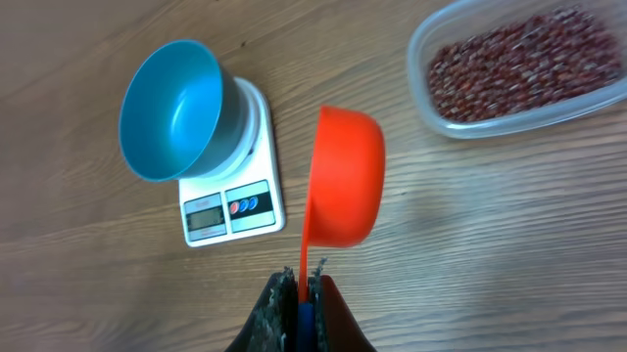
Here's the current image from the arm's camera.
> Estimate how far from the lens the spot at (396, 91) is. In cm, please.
35.2 cm
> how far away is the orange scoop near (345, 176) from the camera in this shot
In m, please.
0.115 m
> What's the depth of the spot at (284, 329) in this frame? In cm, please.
6.4 cm
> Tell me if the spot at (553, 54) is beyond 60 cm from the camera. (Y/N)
N
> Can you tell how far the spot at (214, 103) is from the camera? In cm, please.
41.4 cm
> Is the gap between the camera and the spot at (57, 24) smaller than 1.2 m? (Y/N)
Y
